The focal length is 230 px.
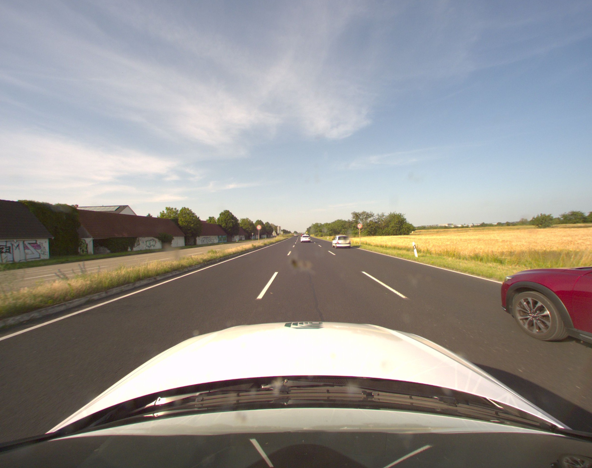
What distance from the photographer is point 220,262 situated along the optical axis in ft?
43.9

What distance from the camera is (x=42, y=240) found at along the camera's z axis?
2633 centimetres

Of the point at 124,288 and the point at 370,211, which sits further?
the point at 370,211

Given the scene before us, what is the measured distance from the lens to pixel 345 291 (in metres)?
6.24

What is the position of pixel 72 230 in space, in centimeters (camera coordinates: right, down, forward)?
(-2992, -48, 3185)

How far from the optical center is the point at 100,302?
5632mm

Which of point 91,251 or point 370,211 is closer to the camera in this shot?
point 91,251

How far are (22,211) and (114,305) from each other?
33.9 metres

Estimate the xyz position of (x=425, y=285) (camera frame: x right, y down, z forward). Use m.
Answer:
(3.80, 1.49, 6.73)

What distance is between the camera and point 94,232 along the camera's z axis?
33014 mm

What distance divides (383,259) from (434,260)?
266 cm

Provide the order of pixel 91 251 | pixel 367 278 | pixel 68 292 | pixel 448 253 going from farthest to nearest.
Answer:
pixel 91 251, pixel 448 253, pixel 367 278, pixel 68 292

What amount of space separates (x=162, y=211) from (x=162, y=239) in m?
14.7

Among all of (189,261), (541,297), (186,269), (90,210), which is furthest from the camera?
(90,210)

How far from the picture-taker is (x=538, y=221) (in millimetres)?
74512

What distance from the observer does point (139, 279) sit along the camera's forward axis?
7.74 meters

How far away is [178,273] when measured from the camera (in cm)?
962

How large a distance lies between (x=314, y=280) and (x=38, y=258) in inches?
1334

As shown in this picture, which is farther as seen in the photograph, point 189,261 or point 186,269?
point 189,261

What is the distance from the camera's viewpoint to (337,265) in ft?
36.7

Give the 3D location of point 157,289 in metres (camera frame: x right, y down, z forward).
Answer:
(-4.04, 1.60, 6.88)

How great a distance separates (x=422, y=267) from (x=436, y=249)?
26.2ft

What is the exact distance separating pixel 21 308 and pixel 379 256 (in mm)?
15321
